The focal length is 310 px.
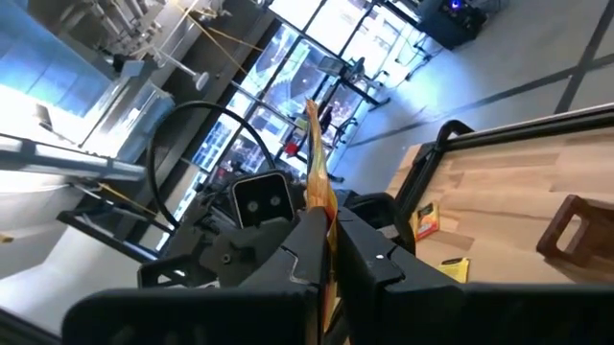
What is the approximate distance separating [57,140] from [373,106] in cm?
401.8

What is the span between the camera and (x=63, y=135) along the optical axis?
3.081 metres

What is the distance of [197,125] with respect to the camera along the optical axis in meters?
3.888

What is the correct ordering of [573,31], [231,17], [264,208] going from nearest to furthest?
[264,208], [573,31], [231,17]

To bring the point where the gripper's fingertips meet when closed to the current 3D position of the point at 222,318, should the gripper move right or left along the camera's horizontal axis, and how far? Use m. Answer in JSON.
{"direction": "left", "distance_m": 0.020}

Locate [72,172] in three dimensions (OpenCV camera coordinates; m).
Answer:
(-2.134, -0.004, 2.852)

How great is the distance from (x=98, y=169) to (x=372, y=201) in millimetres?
3607

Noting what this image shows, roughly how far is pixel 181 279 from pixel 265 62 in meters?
4.279

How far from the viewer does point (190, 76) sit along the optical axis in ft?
13.038

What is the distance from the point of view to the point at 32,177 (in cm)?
283.2

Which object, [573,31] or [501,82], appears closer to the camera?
[573,31]

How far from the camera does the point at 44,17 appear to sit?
232.2cm

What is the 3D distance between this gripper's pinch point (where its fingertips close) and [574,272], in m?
0.356

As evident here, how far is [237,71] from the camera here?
4074 millimetres

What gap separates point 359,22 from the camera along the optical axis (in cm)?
434.5

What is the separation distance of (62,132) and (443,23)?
4.033 metres

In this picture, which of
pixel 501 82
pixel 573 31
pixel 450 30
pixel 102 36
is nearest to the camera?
pixel 573 31

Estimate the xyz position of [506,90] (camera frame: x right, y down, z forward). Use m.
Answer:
(1.408, -0.571, 2.159)

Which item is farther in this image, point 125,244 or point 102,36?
point 125,244

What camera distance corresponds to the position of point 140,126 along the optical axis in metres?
3.677

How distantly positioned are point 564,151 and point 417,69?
13.719 ft

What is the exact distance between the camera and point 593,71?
1.581m

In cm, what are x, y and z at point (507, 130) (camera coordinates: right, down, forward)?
(35.6, -7.3, 54.4)

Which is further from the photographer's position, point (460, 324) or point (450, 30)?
point (450, 30)

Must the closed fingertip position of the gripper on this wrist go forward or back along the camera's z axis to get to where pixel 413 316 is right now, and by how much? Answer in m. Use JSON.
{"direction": "back", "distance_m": 0.060}

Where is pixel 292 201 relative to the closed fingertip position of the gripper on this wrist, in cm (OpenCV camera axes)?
(-2.0, 0.5, 14.4)

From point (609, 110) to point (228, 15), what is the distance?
4333 millimetres
